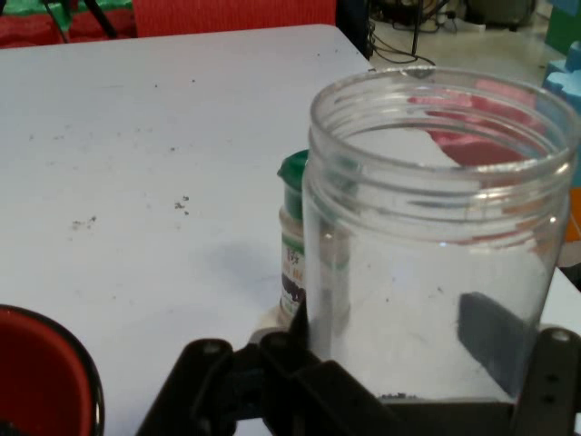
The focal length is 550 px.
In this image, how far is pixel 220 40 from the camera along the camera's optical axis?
734 mm

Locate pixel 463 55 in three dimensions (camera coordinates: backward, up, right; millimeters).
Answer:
(-2237, 657, 700)

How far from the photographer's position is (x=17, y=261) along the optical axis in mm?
372

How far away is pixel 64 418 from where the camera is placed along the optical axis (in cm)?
23.4

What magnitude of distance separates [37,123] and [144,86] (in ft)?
0.403

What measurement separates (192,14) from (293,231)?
2.025 ft

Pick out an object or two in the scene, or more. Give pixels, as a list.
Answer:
- jar (436, 245)

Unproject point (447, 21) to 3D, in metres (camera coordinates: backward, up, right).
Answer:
(-2.441, 0.869, 0.692)

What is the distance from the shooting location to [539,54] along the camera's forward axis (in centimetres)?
222.9

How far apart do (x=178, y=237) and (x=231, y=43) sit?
41.3 cm

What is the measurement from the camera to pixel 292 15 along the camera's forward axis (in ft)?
2.673

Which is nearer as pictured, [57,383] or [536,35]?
[57,383]

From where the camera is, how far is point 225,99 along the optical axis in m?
0.580

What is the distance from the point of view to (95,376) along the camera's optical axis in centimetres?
21.9

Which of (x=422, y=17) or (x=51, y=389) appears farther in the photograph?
(x=422, y=17)

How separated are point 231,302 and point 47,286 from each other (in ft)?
0.393

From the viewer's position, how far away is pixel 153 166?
0.471 m

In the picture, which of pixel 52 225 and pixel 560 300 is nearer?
pixel 560 300
